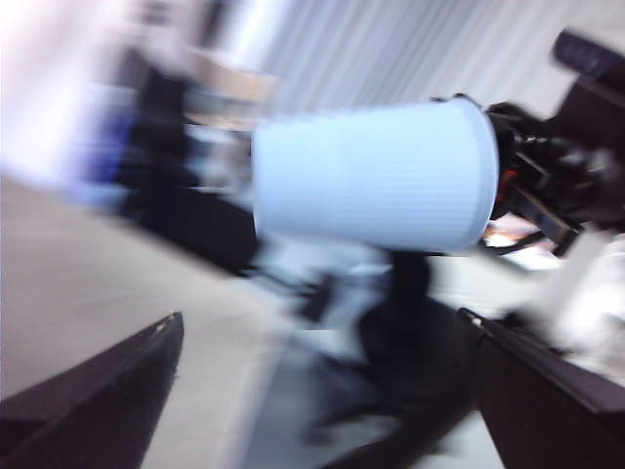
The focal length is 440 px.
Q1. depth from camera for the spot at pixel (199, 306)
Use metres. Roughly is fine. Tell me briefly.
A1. About 0.78 m from the camera.

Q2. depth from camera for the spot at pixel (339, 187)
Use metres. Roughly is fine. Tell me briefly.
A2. About 0.22 m from the camera.

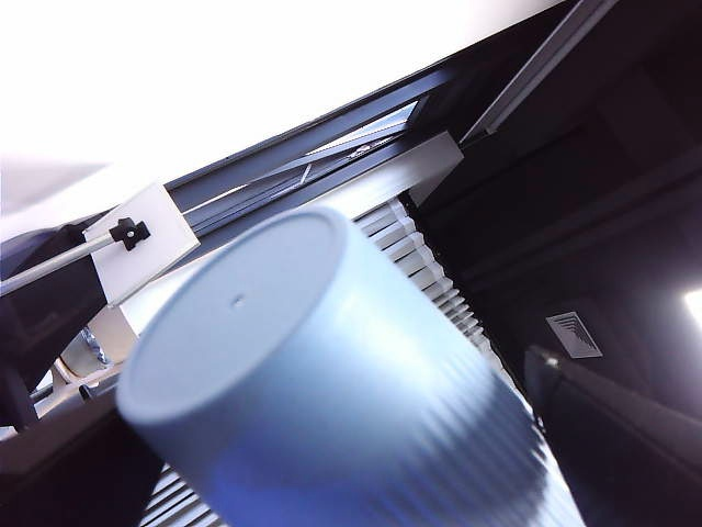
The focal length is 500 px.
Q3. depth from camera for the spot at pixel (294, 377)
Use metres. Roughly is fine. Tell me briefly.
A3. About 0.08 m from the camera.

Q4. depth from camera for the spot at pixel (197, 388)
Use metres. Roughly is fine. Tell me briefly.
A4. About 0.08 m from the camera.

